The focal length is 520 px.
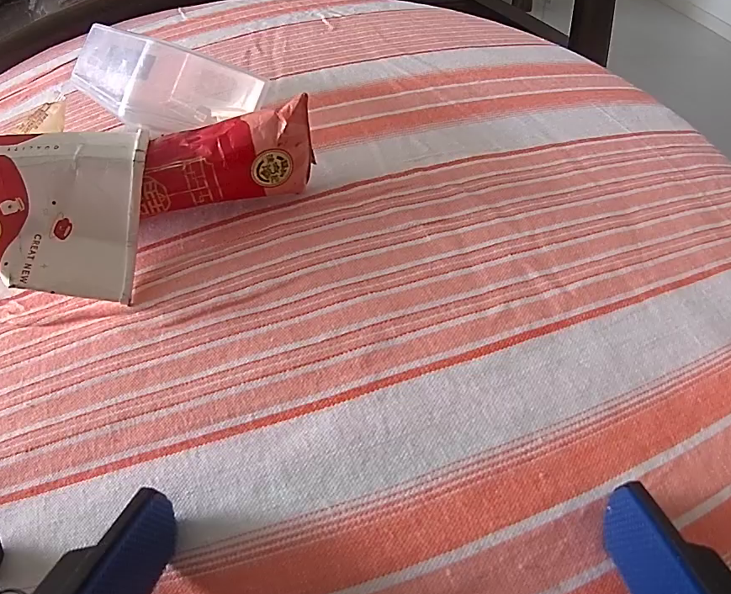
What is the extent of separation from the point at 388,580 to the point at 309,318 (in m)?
0.075

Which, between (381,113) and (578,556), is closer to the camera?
(578,556)

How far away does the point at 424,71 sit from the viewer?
0.836 feet

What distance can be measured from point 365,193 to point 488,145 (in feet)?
0.197

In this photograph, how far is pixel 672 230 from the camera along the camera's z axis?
168mm

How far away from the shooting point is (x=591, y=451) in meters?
0.115

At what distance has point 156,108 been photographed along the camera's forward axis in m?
0.166

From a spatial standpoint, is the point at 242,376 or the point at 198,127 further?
the point at 198,127

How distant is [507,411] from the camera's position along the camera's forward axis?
125 mm

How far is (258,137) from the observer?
0.518ft

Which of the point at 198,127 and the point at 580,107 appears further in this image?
the point at 580,107

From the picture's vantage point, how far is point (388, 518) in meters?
0.108

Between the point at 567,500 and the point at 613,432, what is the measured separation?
2.3 cm

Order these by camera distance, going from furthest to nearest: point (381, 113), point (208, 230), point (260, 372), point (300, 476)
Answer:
1. point (381, 113)
2. point (208, 230)
3. point (260, 372)
4. point (300, 476)

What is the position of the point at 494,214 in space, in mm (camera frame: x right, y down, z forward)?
(44, -29, 174)

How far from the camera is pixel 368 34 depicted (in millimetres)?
295

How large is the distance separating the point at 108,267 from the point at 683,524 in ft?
0.596

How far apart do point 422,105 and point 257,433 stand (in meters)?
0.169

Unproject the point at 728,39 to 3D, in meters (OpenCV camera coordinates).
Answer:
(1.601, -1.232, 1.704)

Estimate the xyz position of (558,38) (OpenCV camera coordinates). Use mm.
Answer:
(296, -416, 704)

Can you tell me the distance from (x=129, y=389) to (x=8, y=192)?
3.16 inches

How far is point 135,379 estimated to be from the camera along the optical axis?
0.445 ft

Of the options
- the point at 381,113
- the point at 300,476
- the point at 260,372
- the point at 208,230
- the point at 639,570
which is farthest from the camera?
the point at 381,113
